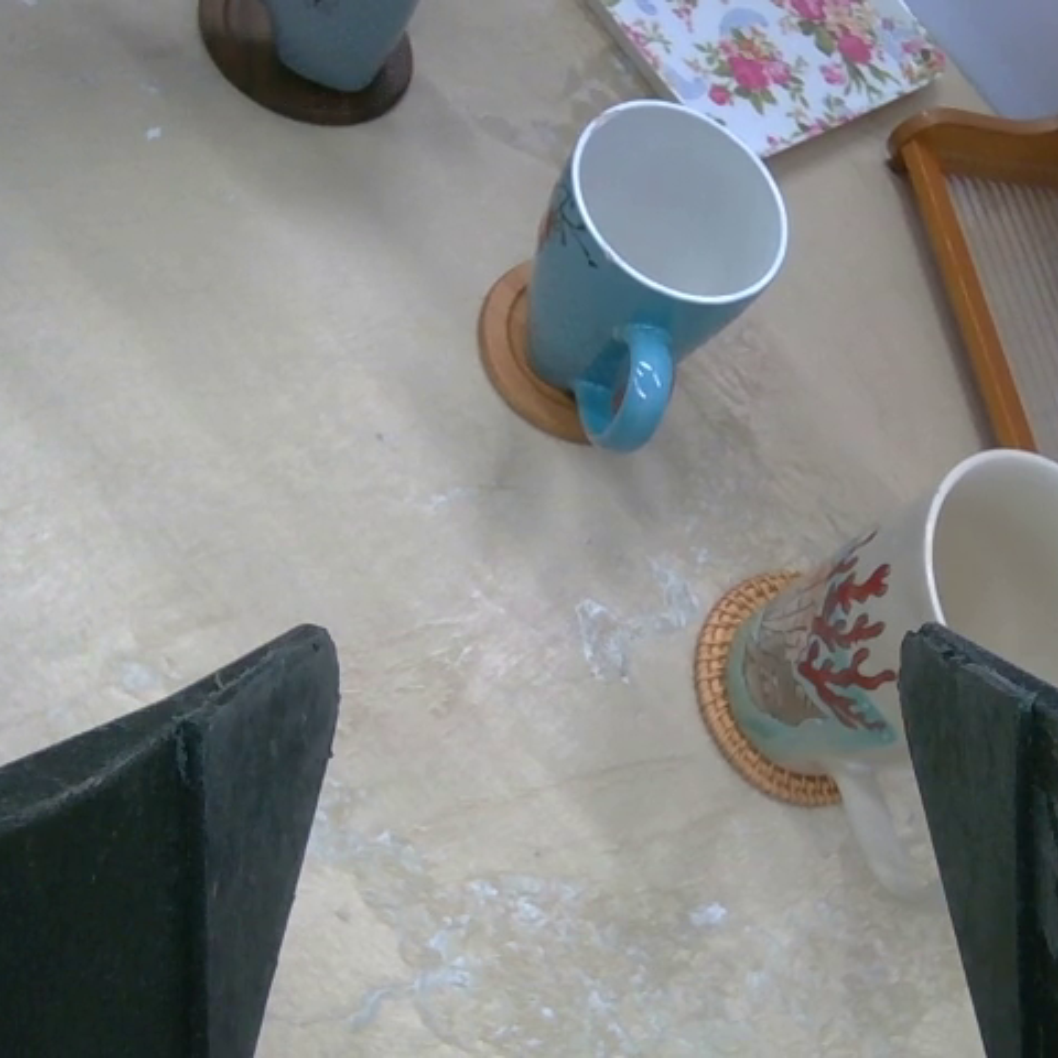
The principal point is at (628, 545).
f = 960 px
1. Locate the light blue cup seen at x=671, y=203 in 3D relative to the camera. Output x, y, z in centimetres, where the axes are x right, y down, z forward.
(1.6, -12.9, 36.1)
